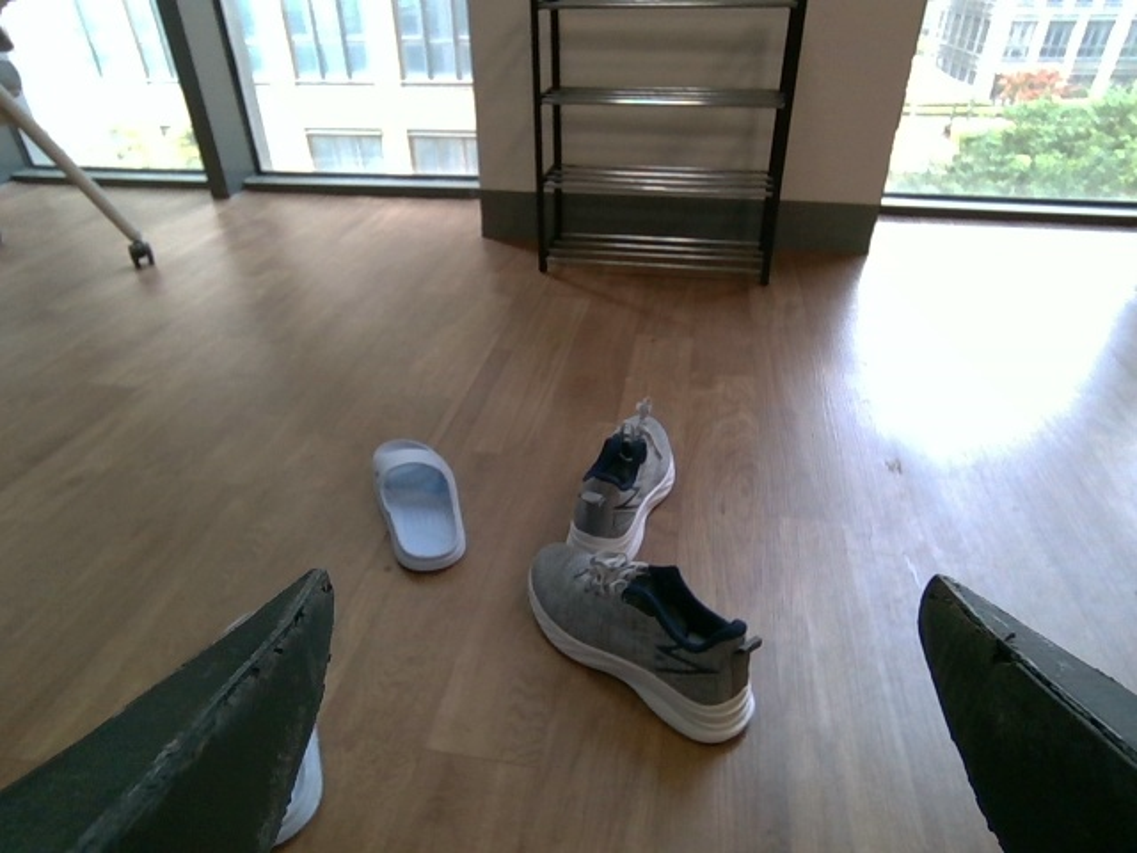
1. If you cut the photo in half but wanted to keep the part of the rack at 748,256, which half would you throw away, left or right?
left
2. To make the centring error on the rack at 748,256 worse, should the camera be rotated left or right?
left
